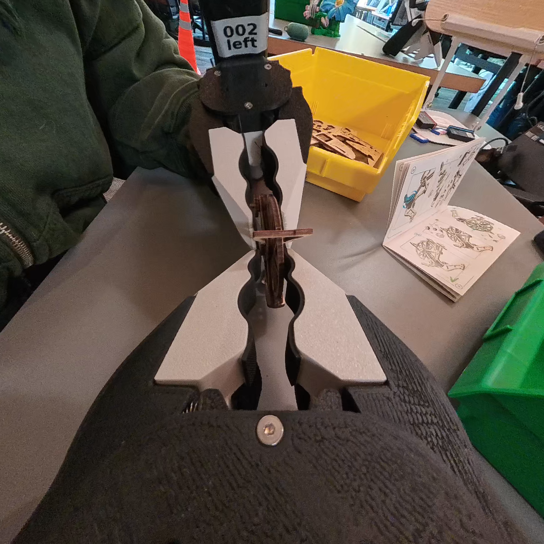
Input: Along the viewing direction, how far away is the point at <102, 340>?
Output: 15.9 centimeters
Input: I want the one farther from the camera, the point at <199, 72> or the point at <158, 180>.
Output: the point at <199, 72>
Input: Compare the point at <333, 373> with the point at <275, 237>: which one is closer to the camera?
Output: the point at <333, 373>
